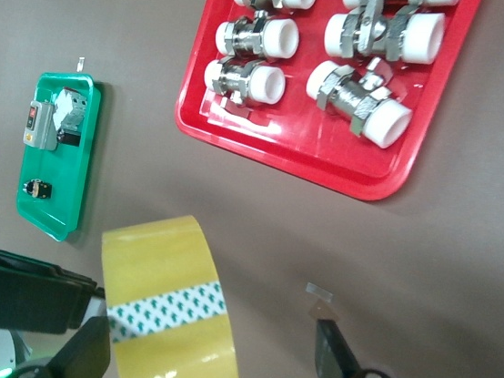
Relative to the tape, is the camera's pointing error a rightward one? yes
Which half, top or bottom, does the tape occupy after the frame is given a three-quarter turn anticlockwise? top
